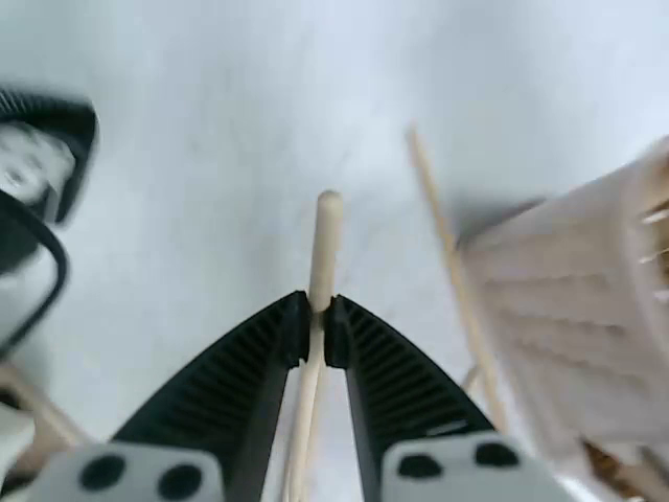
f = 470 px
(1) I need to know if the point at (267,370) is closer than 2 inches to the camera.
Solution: No
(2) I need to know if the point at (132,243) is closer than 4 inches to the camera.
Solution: No
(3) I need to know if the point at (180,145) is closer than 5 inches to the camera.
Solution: No
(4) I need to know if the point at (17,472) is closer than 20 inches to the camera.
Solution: Yes
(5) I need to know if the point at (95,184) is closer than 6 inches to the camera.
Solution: No
